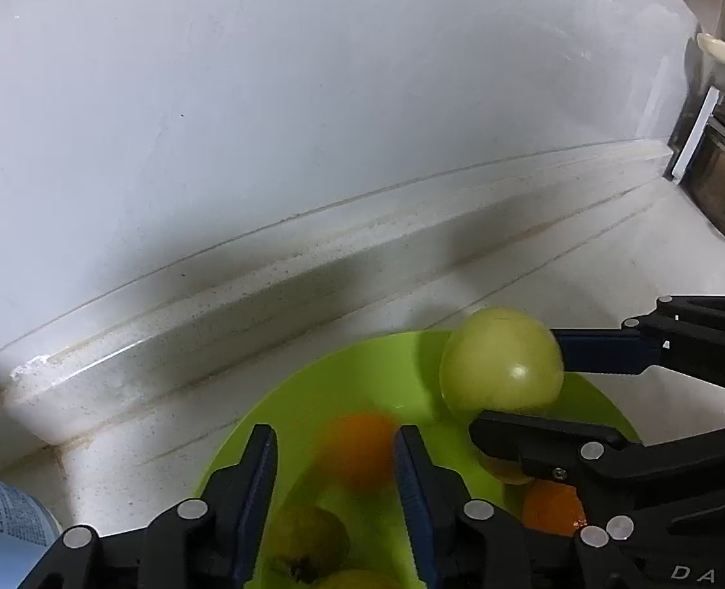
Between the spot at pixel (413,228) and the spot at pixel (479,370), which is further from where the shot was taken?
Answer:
The spot at pixel (413,228).
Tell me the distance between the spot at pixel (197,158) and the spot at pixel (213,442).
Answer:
122 mm.
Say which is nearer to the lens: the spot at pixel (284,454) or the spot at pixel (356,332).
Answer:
The spot at pixel (284,454).
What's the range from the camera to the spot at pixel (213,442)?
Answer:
162 mm.
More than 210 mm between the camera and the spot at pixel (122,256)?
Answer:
No.
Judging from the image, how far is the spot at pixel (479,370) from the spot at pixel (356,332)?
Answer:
90 mm.
